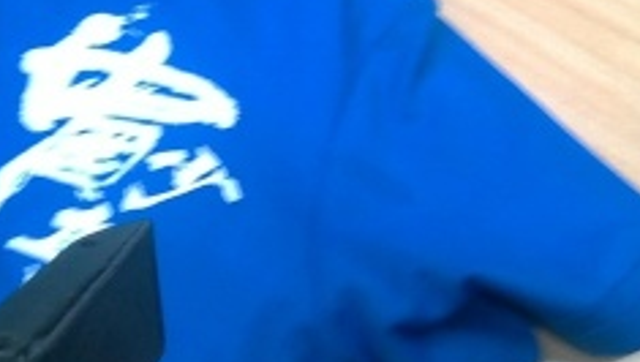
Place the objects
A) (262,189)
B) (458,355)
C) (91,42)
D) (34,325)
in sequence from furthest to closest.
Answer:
(91,42) → (262,189) → (458,355) → (34,325)

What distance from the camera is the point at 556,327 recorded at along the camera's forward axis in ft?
0.50

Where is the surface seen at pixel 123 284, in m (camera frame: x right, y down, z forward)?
(-0.027, 0.014, 0.081)

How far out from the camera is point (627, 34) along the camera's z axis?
0.713 ft

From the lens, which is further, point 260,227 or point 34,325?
point 260,227

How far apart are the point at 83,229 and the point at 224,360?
0.172 ft

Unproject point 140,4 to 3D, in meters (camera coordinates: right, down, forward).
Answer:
(-0.059, -0.058, 0.200)

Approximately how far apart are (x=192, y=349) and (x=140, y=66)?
0.298 ft

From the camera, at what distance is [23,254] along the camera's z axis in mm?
154

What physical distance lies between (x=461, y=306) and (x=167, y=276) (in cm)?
7.7

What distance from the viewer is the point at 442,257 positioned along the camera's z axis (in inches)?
6.25

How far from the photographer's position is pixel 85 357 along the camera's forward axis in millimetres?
71

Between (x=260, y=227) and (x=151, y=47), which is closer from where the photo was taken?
(x=260, y=227)

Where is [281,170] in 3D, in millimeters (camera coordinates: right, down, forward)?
(-11, -3, 173)

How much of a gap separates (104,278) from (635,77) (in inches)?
7.78

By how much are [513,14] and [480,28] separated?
1.6 centimetres

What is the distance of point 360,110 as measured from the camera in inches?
7.38

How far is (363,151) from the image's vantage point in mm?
179

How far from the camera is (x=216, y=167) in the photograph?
0.17 metres

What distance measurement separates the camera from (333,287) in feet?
0.51

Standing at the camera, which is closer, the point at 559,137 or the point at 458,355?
the point at 458,355

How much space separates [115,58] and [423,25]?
0.333ft

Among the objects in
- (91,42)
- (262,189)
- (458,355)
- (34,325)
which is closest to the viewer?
(34,325)
